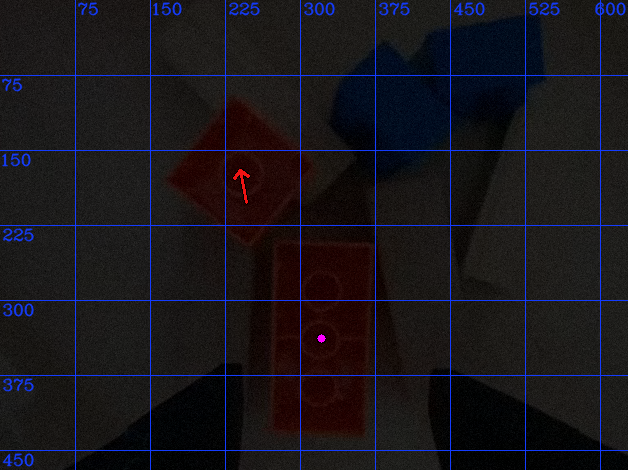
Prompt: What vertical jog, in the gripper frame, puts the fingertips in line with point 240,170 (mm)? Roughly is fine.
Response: Up by 36 millimeters

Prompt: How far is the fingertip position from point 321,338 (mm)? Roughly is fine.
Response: About 62 millimeters

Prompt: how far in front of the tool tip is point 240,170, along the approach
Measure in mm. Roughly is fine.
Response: About 58 millimeters

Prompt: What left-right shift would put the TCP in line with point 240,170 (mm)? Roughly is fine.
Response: Left by 25 millimeters

